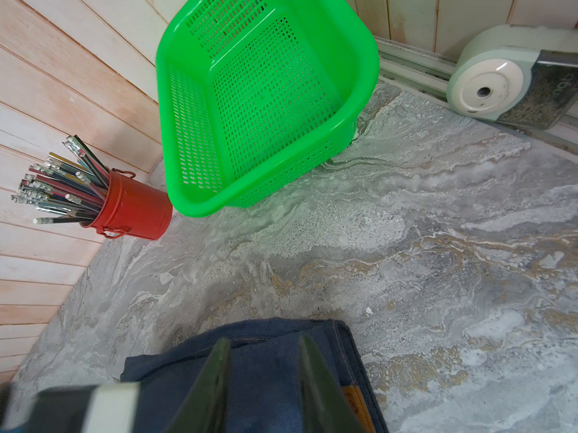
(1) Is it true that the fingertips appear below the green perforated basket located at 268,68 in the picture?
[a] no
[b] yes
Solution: [b]
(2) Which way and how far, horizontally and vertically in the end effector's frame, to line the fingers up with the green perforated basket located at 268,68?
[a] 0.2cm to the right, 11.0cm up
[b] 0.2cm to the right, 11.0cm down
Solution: [a]
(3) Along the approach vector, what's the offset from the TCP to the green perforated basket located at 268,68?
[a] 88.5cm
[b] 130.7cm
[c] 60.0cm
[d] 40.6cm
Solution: [d]
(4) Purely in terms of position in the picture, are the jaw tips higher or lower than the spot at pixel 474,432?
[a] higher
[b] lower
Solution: [a]
